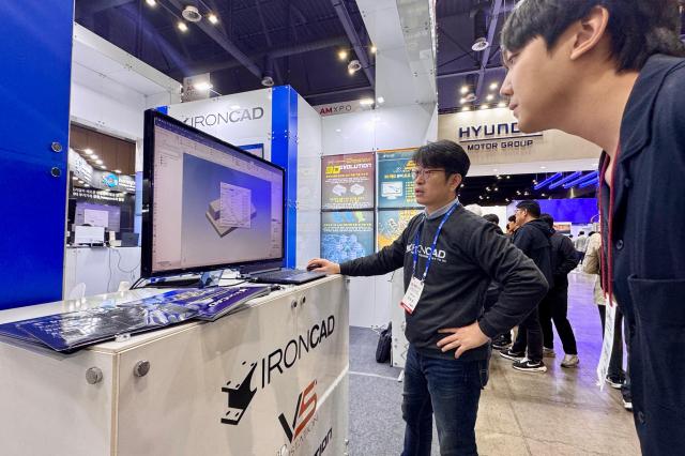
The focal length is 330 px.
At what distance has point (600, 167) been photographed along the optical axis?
0.68m

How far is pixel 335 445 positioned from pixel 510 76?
1525 millimetres

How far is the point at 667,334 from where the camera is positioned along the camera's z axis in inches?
17.3

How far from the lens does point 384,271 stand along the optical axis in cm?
166

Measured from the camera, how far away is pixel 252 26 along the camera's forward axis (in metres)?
6.73

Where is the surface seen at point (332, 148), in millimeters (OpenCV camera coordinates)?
(-136, -1069, 4398)

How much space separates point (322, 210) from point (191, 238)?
3.53 metres

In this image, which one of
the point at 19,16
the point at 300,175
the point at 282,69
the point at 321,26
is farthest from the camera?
the point at 282,69

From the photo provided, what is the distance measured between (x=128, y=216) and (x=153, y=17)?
393cm

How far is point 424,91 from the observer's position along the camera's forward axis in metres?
3.74

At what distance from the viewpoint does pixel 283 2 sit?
6.09 metres

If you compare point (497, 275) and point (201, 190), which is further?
point (497, 275)

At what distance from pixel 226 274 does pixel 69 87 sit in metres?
0.89

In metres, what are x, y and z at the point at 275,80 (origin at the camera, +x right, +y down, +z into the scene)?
(-1.48, -3.25, 7.25)

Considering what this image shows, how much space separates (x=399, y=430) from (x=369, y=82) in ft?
26.3

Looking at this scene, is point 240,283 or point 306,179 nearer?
point 240,283

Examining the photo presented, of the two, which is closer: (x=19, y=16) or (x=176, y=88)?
(x=19, y=16)

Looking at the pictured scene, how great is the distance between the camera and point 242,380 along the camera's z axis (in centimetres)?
79

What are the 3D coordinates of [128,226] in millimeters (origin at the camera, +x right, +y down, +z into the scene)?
(-4182, -31, 6426)

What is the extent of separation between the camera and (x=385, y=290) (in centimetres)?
407

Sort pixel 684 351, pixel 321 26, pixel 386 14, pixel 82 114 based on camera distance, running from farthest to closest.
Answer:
pixel 321 26 > pixel 82 114 > pixel 386 14 > pixel 684 351

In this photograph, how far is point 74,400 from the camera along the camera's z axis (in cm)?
50

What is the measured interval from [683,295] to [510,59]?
53 cm
